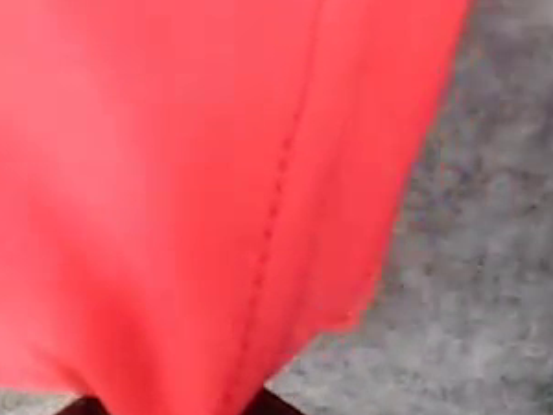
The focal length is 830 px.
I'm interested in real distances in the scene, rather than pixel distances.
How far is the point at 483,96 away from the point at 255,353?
48 millimetres

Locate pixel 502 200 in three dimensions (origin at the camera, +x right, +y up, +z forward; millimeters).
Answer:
(33, 1, 124)

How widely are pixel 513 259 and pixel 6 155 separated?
0.08 metres

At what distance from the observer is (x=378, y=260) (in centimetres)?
12.2

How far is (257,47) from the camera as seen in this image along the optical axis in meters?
0.11

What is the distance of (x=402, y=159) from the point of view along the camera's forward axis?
4.44 inches

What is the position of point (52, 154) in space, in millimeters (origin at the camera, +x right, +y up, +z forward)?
(-31, 7, 114)

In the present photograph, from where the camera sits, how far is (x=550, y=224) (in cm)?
12.6

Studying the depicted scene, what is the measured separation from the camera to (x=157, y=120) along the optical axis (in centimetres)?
11.2

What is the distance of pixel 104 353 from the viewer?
0.390 feet

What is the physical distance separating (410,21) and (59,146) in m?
0.05

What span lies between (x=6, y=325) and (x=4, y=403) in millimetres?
27

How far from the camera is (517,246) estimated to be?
128 millimetres

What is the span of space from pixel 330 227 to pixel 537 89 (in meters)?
0.03

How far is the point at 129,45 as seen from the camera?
10.8 cm

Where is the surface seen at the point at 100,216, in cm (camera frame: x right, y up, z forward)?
(-2.5, -0.1, 11.6)

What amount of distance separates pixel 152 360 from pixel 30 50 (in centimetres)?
4.6

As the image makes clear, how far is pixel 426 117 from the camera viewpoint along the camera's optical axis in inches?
4.37
